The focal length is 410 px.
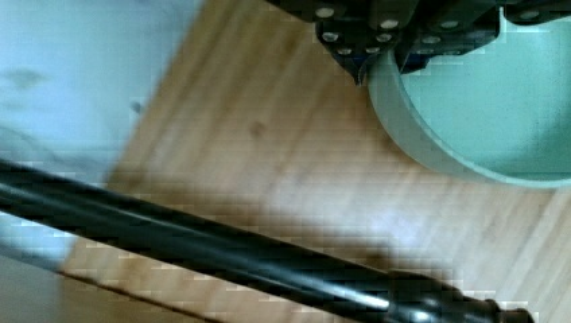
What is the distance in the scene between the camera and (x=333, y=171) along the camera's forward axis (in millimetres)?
235

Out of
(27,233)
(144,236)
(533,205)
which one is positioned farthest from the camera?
(27,233)

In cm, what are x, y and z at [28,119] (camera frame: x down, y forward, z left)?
(-2.5, 26.8, 16.9)

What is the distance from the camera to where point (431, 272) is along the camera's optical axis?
0.229 metres

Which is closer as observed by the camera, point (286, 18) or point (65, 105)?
point (286, 18)

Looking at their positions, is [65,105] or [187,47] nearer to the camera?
[187,47]

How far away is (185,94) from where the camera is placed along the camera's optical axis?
0.242 meters

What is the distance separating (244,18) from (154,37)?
64 mm

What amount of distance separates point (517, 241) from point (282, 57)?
0.165 m

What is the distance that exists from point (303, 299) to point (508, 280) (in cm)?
12.9

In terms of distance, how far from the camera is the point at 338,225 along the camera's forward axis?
9.20 inches

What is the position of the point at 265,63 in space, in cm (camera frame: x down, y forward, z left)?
(-5.4, 24.0, 1.5)

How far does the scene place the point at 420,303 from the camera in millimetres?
158

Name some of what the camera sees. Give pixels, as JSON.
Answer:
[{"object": "wall", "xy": [397, 108]}]

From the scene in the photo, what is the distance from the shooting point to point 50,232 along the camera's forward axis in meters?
0.257

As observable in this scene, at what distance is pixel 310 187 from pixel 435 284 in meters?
0.092

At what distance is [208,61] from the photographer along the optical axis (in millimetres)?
243

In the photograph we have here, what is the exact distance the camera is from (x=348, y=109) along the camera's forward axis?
9.30 inches
